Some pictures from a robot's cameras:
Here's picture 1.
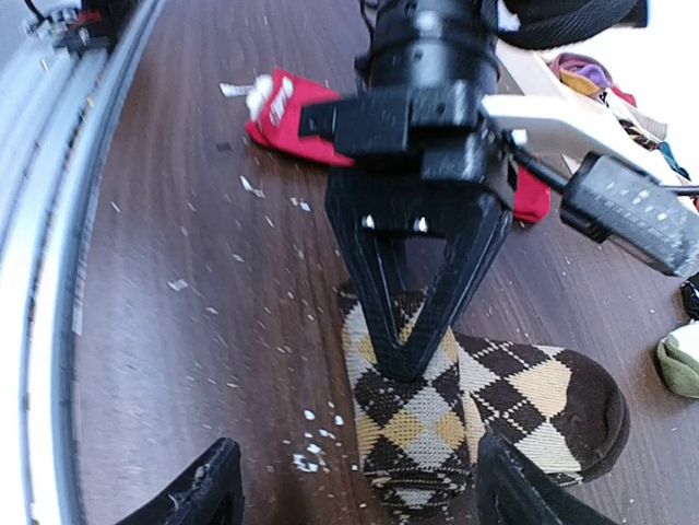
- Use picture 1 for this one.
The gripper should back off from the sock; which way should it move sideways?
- Left
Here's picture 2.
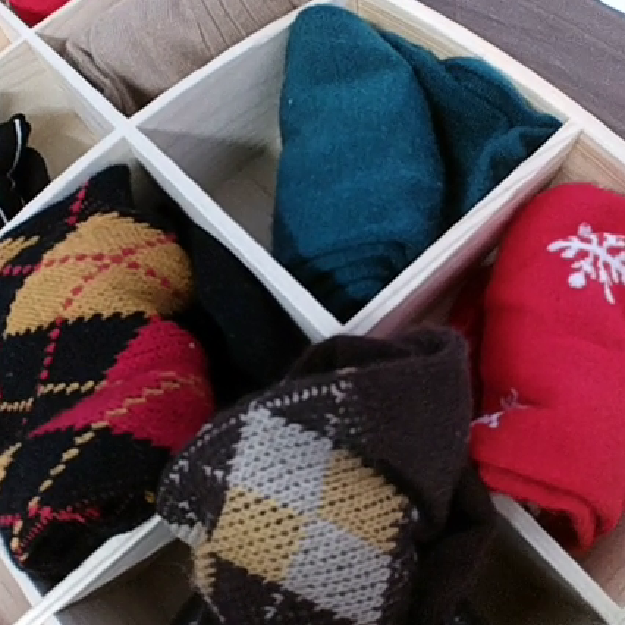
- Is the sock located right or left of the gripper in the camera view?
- Right
